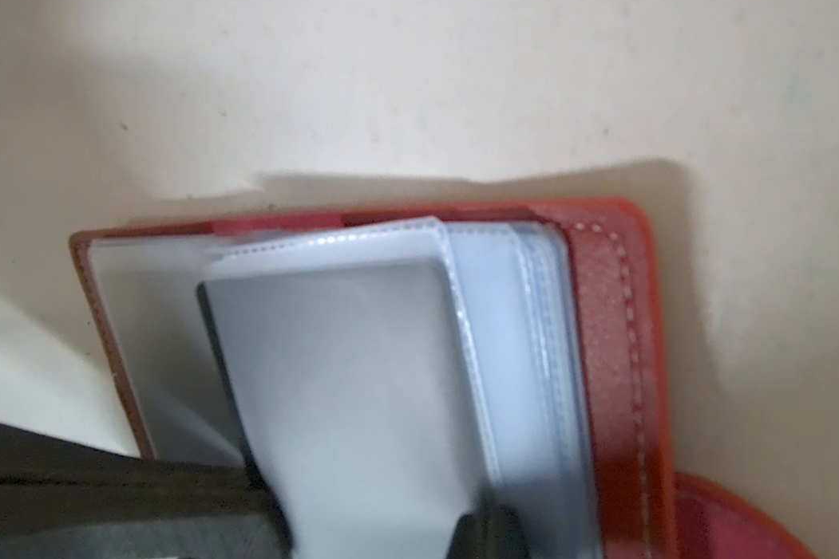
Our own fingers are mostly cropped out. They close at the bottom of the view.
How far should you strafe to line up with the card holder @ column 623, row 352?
0.019 m to the right

